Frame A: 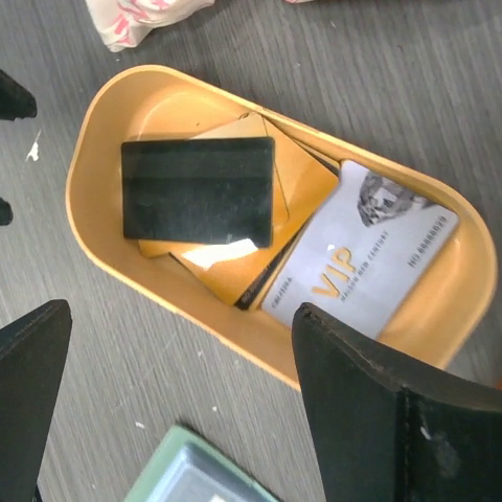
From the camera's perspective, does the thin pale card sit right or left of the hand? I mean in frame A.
right
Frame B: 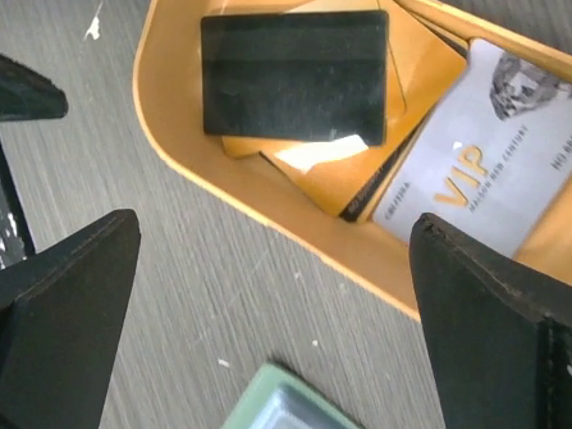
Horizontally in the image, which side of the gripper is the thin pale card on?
right
